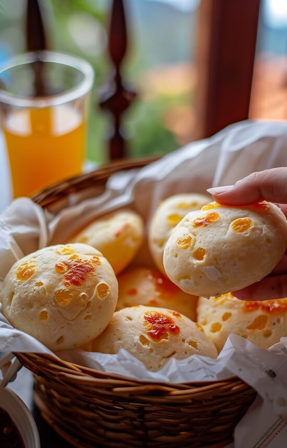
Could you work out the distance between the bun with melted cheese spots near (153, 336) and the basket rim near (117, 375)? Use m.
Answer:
0.038 m
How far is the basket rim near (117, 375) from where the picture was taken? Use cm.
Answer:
42.1 cm
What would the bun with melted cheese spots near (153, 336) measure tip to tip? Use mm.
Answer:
64 mm
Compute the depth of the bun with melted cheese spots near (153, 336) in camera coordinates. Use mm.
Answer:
450 mm
